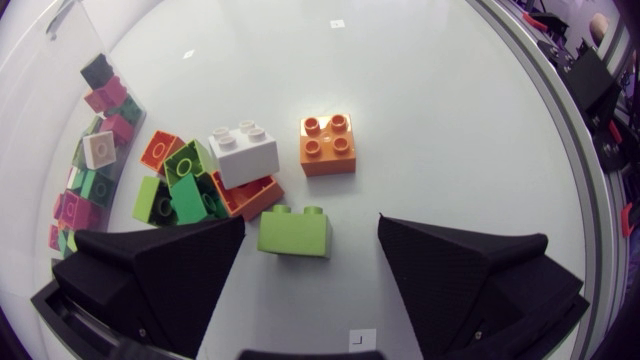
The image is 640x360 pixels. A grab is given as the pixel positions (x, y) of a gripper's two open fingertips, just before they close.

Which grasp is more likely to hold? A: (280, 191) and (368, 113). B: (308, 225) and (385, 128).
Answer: A

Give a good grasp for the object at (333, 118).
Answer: [[287, 152], [370, 145]]

